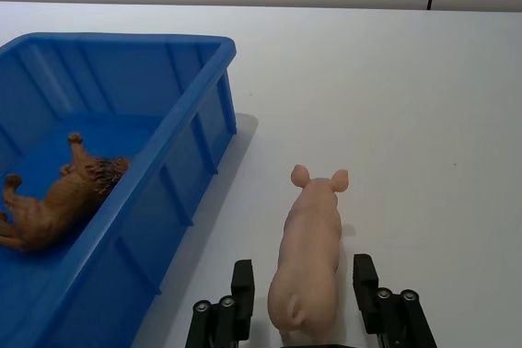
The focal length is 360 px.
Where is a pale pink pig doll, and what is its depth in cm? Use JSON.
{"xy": [304, 287], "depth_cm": 14.4}
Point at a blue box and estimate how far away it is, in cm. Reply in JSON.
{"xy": [145, 98], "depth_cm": 30.1}
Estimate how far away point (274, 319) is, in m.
0.152
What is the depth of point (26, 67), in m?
0.282
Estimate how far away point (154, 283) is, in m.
0.192
